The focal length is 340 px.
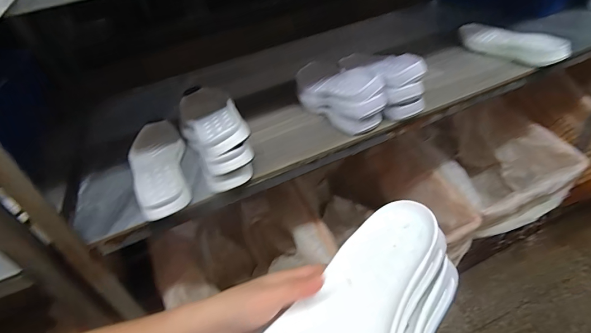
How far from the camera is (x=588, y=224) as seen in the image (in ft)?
5.121

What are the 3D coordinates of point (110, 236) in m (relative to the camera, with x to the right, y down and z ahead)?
(-0.323, 0.122, 0.585)

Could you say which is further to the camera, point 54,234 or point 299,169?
point 299,169

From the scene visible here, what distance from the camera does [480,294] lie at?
4.506ft

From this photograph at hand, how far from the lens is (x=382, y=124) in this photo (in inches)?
28.19

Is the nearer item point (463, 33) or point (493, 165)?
point (463, 33)

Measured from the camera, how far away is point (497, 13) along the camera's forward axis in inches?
46.77

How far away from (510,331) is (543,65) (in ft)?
3.244

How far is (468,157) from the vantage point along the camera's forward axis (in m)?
1.567

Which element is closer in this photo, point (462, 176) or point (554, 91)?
point (462, 176)

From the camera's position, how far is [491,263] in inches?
57.82

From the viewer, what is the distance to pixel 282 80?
0.992 meters

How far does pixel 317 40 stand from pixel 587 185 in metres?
1.239

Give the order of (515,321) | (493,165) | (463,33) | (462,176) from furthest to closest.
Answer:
(493,165) → (515,321) → (462,176) → (463,33)

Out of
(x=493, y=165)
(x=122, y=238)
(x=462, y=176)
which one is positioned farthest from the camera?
(x=493, y=165)

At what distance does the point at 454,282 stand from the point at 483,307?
4.037ft

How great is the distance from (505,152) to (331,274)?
1329 mm

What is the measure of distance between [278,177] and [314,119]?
18.4 centimetres

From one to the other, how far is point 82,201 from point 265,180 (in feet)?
1.230

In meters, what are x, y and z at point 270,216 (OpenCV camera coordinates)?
(-0.093, 0.186, 1.251)

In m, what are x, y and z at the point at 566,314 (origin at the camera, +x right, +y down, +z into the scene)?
(1.026, 0.561, 1.271)

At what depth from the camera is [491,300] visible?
1.352 metres

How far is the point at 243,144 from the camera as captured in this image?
59.6cm
